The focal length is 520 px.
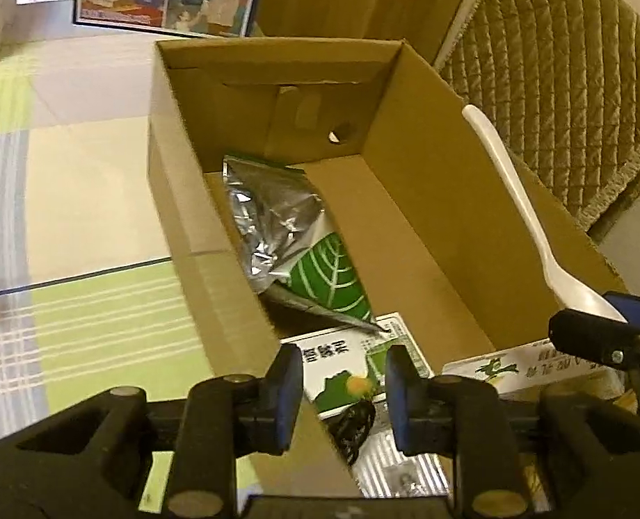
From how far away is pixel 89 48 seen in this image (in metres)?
0.498

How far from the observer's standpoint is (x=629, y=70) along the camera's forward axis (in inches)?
22.12

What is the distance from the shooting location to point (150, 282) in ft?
1.131

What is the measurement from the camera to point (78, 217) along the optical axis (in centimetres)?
36.0

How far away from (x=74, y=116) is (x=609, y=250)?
75.6 centimetres

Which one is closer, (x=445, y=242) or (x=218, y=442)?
(x=218, y=442)

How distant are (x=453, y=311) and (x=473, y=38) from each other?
0.597 metres

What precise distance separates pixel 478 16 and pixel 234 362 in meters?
0.760

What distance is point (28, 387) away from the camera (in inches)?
10.66

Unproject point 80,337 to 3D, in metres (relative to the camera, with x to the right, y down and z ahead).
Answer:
(-0.153, 0.051, 0.303)

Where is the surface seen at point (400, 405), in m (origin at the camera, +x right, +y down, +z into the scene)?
(0.016, 0.030, 0.103)

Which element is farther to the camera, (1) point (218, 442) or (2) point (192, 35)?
(2) point (192, 35)

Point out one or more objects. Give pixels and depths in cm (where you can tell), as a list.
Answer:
- foil bag [289, 232]
- checked tabletop [30, 176]: 37.0 cm

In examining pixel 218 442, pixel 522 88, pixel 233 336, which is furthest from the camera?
pixel 522 88

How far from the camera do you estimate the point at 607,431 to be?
0.077 meters

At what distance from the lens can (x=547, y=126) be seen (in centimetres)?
69.7

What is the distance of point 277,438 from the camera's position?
0.096 meters

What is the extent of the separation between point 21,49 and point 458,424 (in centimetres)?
58.8
